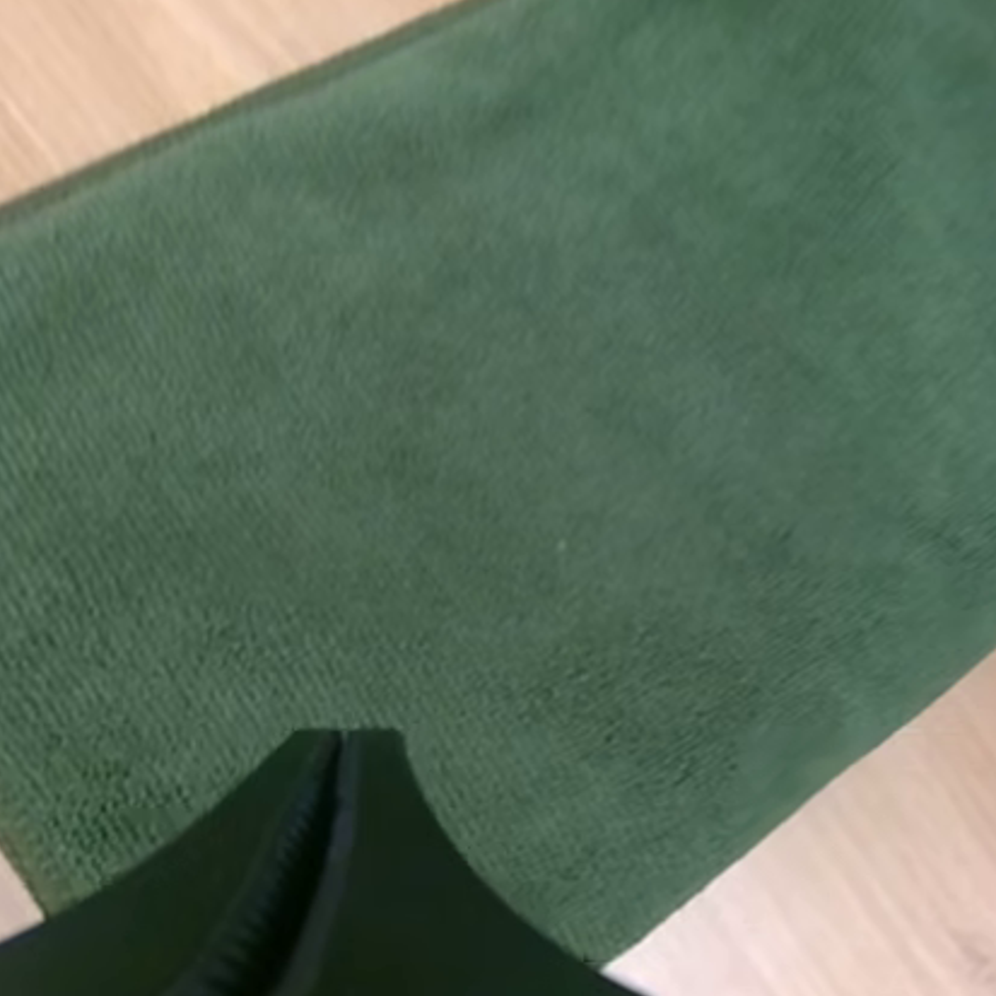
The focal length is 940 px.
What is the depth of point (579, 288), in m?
0.21
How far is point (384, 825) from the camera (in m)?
0.09
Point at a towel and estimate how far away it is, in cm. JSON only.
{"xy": [502, 418], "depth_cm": 19.8}
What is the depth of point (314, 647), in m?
0.18
